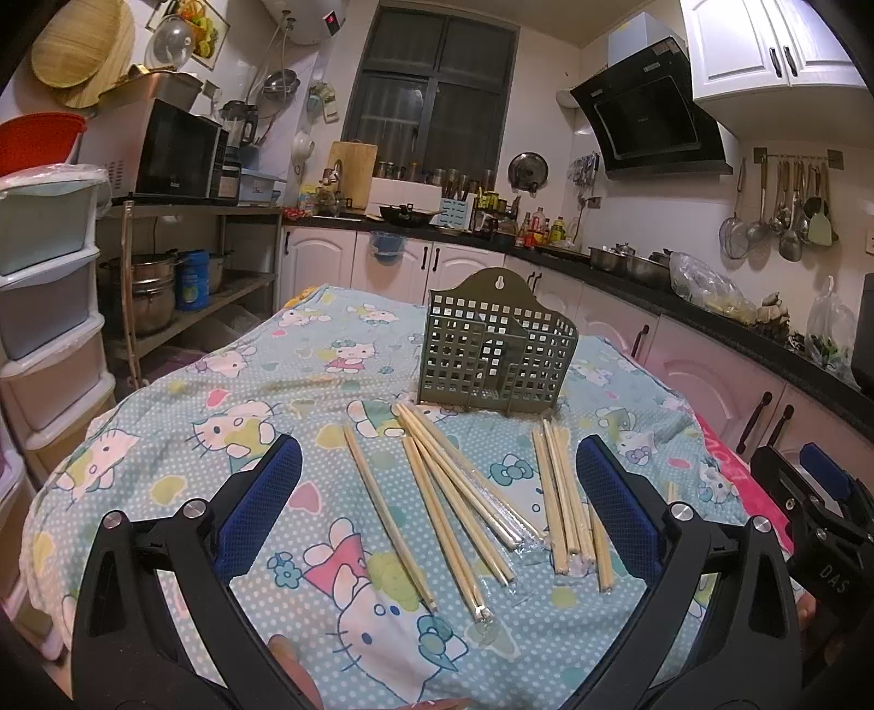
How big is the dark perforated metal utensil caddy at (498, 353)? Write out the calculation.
Actual span ≈ 17.4 cm
Edges: (492, 409), (508, 270)
Span in pixels = √((508 − 492)² + (409 − 270)²) = 140 px
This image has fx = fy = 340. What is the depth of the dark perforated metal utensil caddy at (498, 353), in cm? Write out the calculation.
Depth = focal length × actual span / span in pixels = 340 × 17.4 / 140 = 42.3 cm
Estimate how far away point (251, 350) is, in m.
0.419
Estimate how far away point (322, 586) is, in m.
0.152
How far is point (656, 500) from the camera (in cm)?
7.0
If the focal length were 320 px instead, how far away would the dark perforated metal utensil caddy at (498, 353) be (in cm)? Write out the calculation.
Depth = focal length × actual span / span in pixels = 320 × 17.4 / 140 = 39.8 cm
